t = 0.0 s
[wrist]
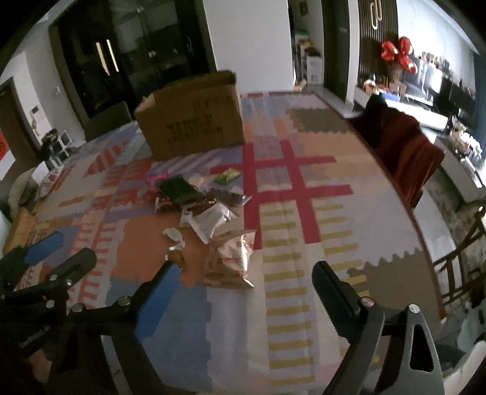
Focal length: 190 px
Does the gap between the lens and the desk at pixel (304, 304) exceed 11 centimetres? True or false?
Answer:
true
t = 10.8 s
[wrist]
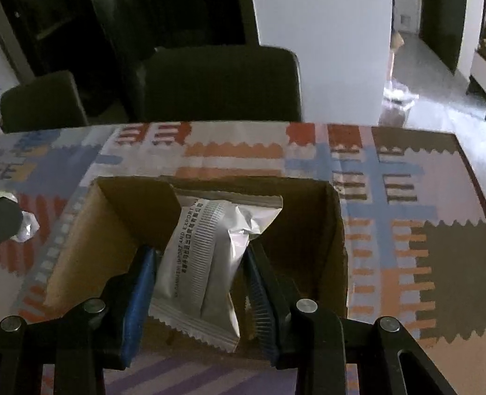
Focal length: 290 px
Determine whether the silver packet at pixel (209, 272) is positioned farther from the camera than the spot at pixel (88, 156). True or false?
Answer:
false
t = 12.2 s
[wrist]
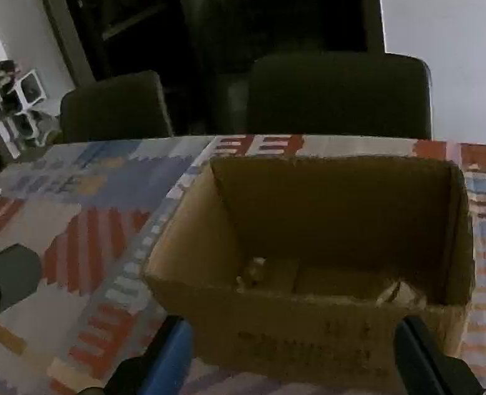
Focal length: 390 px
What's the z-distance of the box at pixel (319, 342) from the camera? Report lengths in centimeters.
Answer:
approx. 25.1 centimetres
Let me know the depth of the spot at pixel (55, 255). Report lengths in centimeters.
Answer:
approx. 58.7 centimetres
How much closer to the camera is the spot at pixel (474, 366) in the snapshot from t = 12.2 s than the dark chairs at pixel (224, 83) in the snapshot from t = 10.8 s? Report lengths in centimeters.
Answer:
29.1 centimetres
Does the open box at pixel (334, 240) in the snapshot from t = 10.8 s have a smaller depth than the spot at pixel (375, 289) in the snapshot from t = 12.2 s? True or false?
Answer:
true
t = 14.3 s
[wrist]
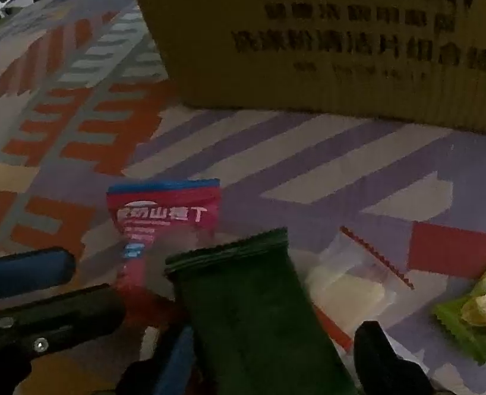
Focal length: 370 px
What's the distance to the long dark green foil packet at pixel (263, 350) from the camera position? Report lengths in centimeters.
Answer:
approx. 11.6 centimetres
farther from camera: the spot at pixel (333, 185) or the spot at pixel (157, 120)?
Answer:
the spot at pixel (157, 120)
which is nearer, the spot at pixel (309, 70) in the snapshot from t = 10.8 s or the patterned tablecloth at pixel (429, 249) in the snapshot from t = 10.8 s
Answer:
the patterned tablecloth at pixel (429, 249) in the snapshot from t = 10.8 s
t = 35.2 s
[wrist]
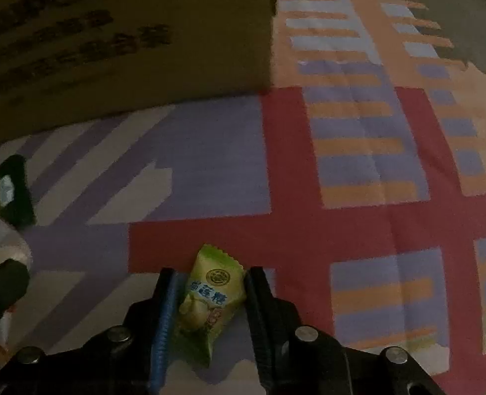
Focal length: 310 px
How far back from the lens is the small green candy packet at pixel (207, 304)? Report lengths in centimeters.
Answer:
approx. 11.3 centimetres
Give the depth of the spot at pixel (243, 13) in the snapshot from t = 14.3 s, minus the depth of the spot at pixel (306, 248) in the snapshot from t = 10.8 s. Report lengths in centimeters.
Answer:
-14.8 centimetres
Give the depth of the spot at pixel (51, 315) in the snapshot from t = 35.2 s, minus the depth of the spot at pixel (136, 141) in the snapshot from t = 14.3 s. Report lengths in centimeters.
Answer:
-11.6 centimetres
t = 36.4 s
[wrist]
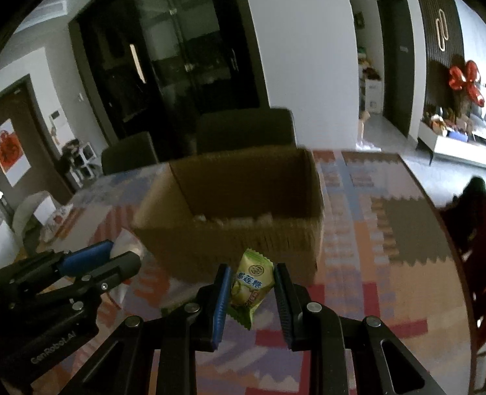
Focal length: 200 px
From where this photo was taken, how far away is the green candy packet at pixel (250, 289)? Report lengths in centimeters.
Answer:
approx. 10.6 centimetres
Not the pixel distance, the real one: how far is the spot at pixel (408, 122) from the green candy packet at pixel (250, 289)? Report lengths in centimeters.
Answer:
approx. 296.2 centimetres
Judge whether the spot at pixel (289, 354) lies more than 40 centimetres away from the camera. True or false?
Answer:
false
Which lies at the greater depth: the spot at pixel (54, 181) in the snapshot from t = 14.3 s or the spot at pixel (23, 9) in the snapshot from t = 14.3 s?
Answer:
the spot at pixel (23, 9) in the snapshot from t = 14.3 s
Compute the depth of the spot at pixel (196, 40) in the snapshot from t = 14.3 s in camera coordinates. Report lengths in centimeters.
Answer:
approx. 19.2 centimetres
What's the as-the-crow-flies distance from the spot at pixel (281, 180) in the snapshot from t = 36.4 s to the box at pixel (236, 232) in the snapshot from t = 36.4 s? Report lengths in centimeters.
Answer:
approx. 15.4 centimetres
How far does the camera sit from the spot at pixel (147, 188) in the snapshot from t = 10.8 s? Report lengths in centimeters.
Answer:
approx. 26.4 centimetres
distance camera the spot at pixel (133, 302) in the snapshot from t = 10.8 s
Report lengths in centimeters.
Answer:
approx. 7.9 centimetres
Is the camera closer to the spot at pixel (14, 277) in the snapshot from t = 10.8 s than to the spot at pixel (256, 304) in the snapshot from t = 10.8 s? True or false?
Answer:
false
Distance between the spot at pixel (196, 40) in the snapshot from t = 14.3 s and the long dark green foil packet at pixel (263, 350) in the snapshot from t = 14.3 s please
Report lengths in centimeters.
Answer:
approx. 16.3 centimetres
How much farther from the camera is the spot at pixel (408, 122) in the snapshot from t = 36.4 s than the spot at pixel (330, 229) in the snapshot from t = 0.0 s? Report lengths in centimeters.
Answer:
157.0 centimetres
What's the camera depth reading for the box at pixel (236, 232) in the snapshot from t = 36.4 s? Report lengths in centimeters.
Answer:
approx. 19.2 centimetres
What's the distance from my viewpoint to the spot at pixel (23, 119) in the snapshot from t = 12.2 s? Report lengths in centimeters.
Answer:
approx. 194.3 centimetres
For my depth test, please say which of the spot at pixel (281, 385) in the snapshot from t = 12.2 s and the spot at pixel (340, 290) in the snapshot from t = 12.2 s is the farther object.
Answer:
the spot at pixel (340, 290) in the snapshot from t = 12.2 s
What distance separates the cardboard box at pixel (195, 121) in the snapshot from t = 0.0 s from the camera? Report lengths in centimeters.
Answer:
approx. 35.6 centimetres
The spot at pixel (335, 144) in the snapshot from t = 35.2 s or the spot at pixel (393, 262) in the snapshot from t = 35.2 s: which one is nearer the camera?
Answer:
the spot at pixel (393, 262) in the snapshot from t = 35.2 s
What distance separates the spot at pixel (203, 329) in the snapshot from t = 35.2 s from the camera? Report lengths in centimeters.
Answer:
approx. 11.1 centimetres
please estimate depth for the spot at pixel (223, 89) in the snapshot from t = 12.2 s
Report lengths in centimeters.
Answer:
approx. 172.8 centimetres
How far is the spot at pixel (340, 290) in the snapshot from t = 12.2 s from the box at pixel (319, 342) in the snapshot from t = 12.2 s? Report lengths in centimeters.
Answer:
approx. 14.0 centimetres
